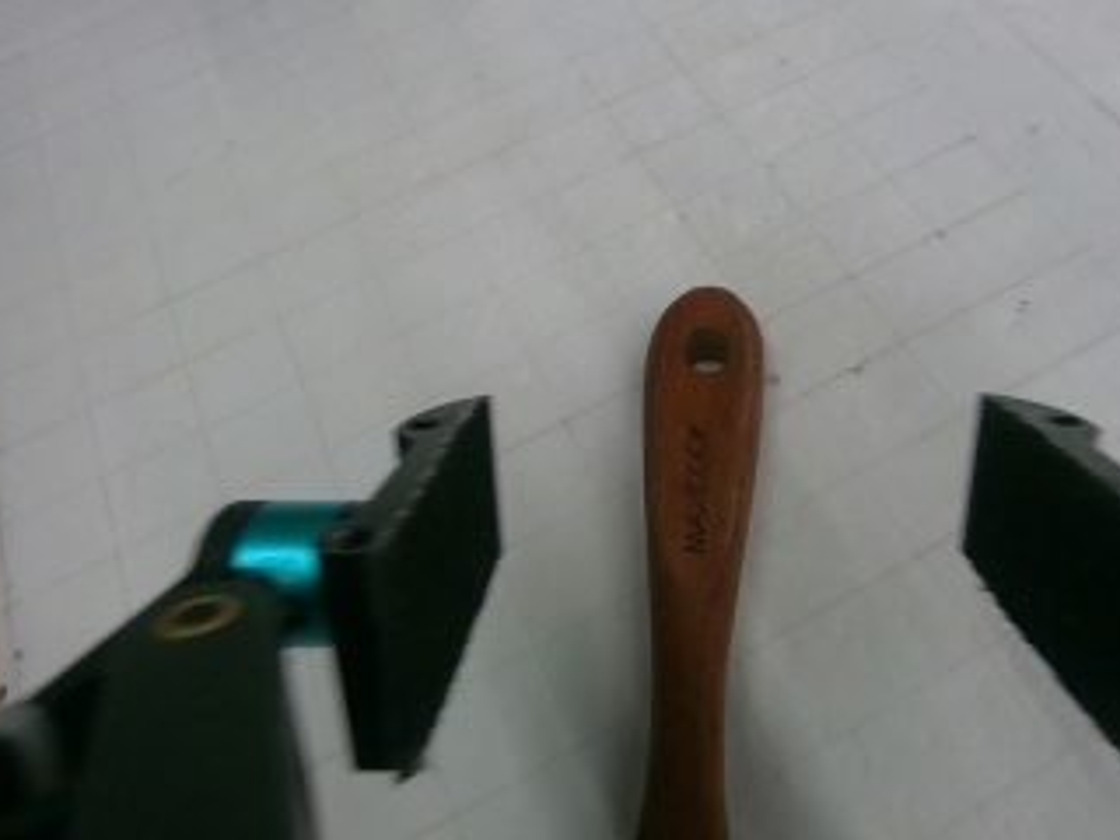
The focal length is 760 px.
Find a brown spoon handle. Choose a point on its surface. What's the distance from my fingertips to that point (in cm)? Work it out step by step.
Where the fingertips would meet: at (714, 463), depth ≈ 11.2 cm
Brown spoon handle: at (701, 376), depth ≈ 14.6 cm
Forward = object depth − fingertip depth = 14.6 − 11.2 = 3.4 cm
Right of the fingertips ≈ 0.0 cm
Down from the fingertips ≈ -1.5 cm
Straight-line distance = √(forward² + right² + down²) = √(3.4² + 0.0² + (-1.5)²) = 3.7 cm
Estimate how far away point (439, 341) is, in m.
0.172
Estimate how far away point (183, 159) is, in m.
0.206
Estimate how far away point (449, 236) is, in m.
0.185
